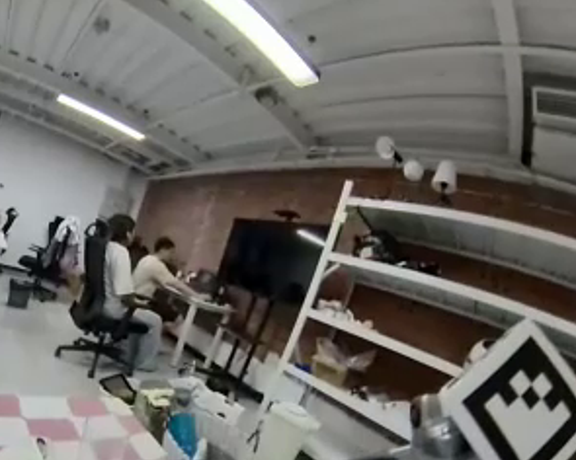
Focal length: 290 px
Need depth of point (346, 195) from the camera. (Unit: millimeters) 2312
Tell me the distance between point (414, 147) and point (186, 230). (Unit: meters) 3.159
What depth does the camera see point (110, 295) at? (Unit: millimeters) 1795
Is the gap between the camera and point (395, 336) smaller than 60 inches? No
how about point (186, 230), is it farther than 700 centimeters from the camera No
